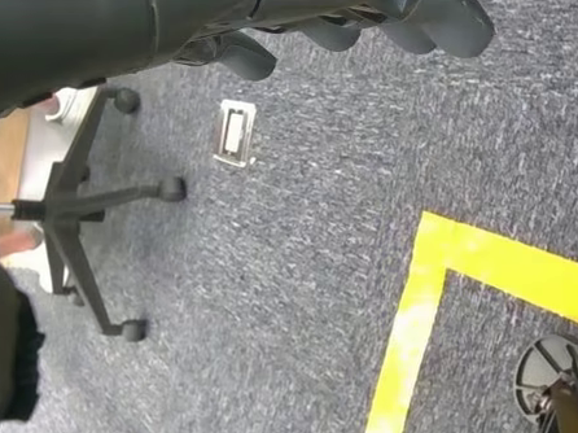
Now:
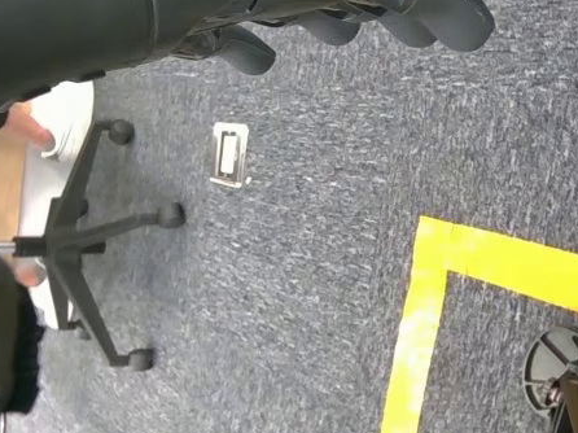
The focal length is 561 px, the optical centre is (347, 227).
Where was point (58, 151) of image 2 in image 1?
[63, 114]
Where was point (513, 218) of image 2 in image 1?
[517, 222]
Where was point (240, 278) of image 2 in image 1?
[238, 257]
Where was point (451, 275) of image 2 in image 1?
[450, 273]
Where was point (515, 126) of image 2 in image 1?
[526, 129]
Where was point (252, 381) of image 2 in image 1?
[242, 361]
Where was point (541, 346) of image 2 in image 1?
[534, 352]
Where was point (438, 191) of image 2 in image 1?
[443, 188]
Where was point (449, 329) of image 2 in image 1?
[443, 327]
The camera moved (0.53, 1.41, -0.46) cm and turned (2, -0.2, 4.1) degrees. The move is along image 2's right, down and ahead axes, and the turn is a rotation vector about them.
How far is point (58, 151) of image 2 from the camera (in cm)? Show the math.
Same point in image 1: (63, 114)
Lens distortion: small
With the camera's turn undone = (63, 114) rotated by (-2, 0.2, -4.1) degrees = (60, 155)
Disparity in y = 155 - 151 = 4 px, too small to triangulate
Depth by eye ≈ 171.4 cm
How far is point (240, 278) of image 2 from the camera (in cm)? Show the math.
Same point in image 1: (238, 257)
Lens distortion: small
With the camera's turn undone = (238, 257) rotated by (-2, 0.2, -4.1) degrees = (243, 284)
Disparity in y = 284 - 278 = 6 px, too small to triangulate
Depth by eye ≈ 111.0 cm
